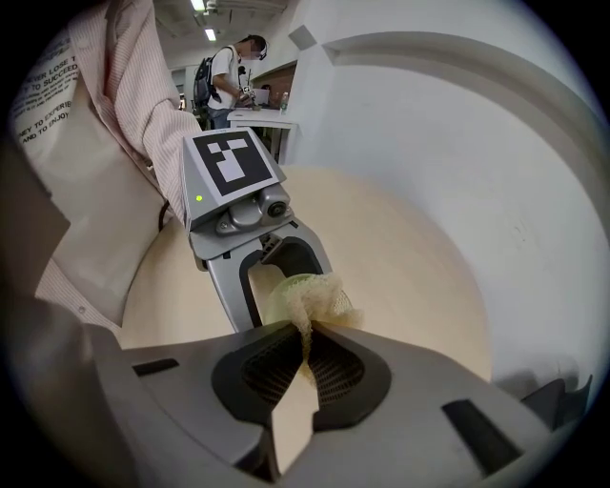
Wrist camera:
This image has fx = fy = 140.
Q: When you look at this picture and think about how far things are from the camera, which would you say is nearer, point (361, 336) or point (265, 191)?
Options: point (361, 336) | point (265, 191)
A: point (361, 336)
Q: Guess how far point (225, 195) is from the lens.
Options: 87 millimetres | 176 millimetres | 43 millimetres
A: 87 millimetres
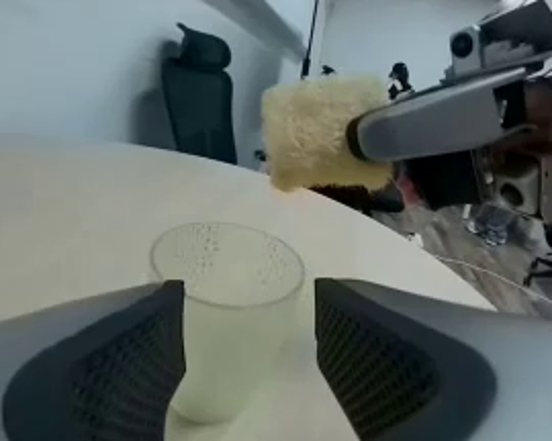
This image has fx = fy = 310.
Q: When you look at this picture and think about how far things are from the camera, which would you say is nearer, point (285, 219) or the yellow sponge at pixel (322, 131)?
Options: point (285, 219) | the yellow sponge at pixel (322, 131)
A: the yellow sponge at pixel (322, 131)
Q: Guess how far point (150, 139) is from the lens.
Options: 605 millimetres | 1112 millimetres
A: 1112 millimetres
